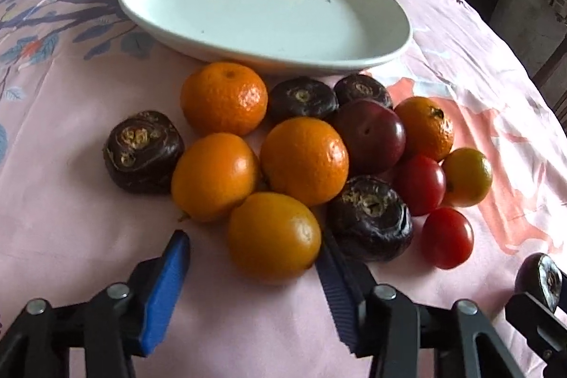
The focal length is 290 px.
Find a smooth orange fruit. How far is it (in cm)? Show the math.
Pixel: (302, 154)
Edges: (264, 140), (346, 178)
Apparent size = √((346 − 264)² + (178 − 140)²) = 90 px
True size ≈ 3.9 cm
Distance = focal length × true size / apparent size = 290 × 3.9 / 90 = 12.6 cm
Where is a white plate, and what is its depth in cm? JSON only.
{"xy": [334, 21], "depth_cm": 23.6}
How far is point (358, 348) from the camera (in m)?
0.063
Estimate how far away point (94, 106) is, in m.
0.160
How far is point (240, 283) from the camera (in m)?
0.117
